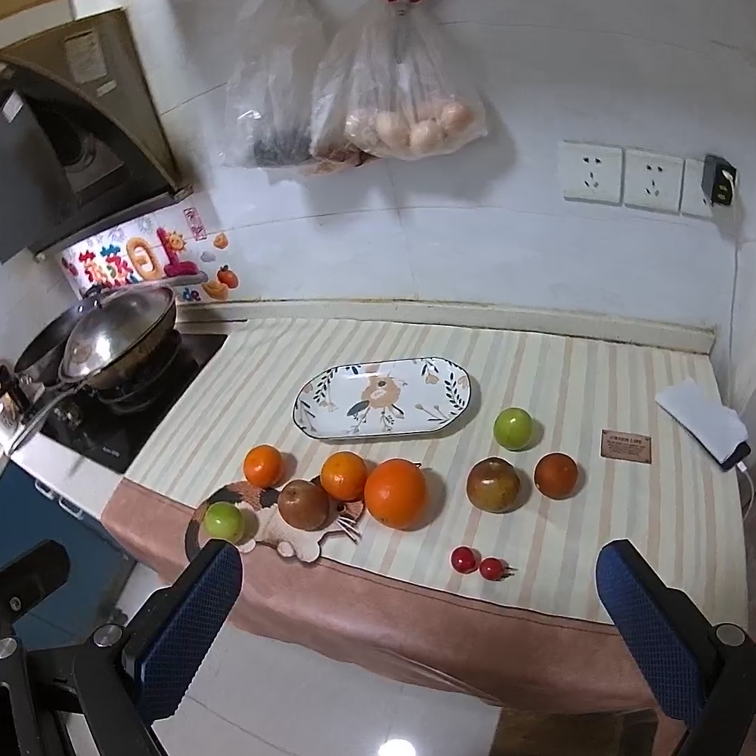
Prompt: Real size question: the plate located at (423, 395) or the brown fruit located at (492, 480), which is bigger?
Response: The plate.

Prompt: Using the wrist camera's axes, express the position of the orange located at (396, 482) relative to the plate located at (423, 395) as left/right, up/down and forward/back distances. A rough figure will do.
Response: Left: 1 in, down: 4 in, back: 7 in.

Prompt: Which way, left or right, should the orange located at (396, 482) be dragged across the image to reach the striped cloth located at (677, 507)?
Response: Right.

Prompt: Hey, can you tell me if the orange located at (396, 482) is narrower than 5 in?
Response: Yep.

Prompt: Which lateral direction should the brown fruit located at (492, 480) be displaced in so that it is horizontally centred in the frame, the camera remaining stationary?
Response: Left.

